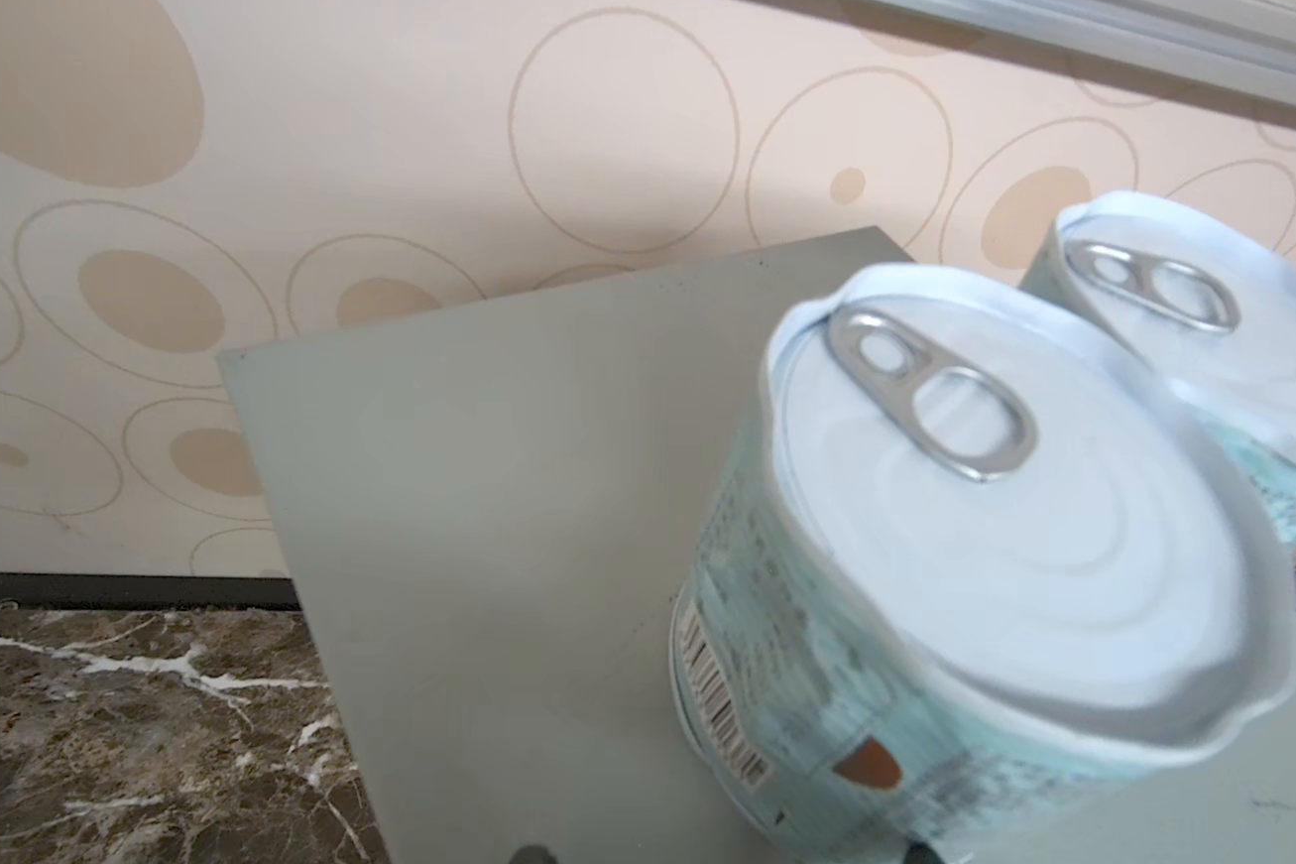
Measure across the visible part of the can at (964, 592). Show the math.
Real size ~ 7.2 cm
Opposite edges: (843, 288), (1052, 811)
Size in pixels = sqrt((1052 - 843)**2 + (811 - 288)**2) = 563 px
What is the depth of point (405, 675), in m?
0.114
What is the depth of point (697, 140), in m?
0.311
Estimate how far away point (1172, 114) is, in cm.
33.1
